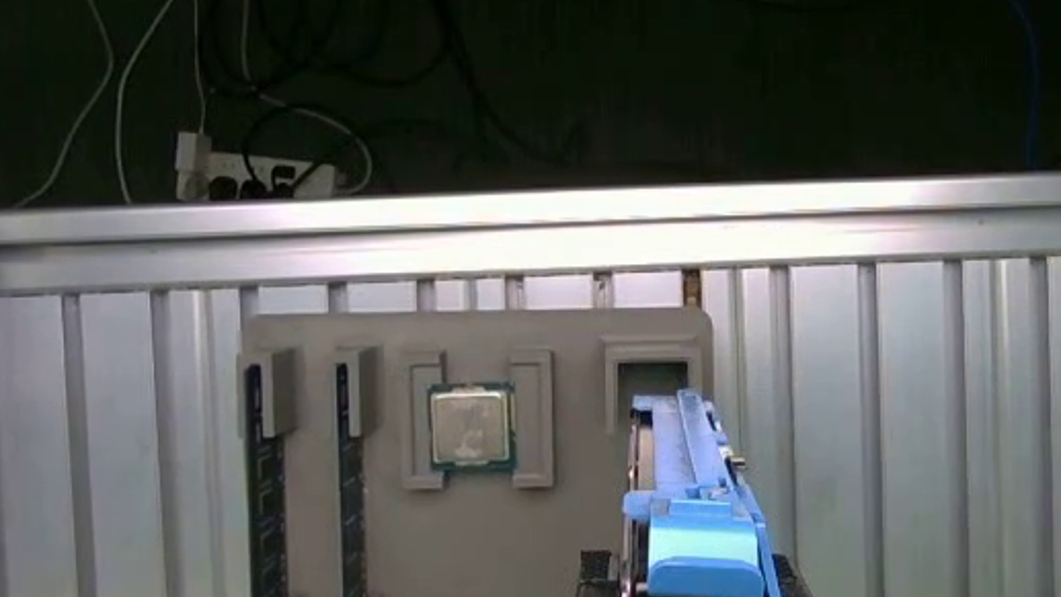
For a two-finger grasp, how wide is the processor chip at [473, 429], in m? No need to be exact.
0.04
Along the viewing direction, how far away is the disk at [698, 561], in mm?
125
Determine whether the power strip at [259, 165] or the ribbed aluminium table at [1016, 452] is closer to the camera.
ribbed aluminium table
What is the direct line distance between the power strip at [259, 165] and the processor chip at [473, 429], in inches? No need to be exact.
40
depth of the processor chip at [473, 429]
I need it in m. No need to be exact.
0.35
